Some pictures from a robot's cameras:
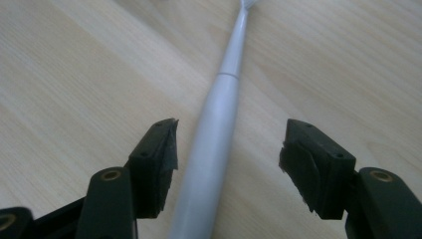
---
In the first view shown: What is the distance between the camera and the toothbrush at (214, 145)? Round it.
0.14m
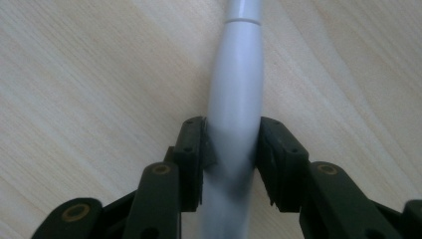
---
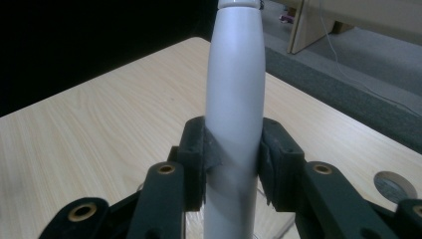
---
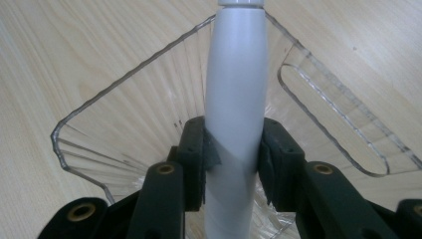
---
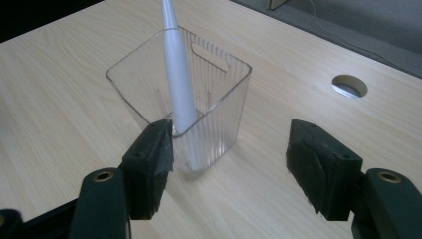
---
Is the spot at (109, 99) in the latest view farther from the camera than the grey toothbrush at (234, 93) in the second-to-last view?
Yep
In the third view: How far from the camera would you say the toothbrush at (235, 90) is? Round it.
0.08m
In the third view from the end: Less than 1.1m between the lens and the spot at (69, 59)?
Yep
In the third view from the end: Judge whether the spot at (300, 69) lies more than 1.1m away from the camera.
Yep
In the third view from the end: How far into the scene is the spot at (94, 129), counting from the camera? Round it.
0.39m
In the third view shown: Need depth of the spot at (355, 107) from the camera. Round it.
1.41m
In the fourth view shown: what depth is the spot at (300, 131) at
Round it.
0.19m
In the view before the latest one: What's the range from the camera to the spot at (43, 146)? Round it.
0.18m
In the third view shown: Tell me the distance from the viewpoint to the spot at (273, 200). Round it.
0.08m
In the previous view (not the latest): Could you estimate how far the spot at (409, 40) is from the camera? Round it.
0.23m
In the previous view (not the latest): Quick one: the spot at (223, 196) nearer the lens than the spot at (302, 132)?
Yep
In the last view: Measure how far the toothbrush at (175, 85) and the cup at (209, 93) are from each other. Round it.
0.05m
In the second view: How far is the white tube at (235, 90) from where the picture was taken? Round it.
0.08m
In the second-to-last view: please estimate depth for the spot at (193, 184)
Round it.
0.07m
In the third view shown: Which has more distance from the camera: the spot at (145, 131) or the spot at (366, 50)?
The spot at (366, 50)
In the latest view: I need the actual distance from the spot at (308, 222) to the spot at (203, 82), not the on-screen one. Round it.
0.19m
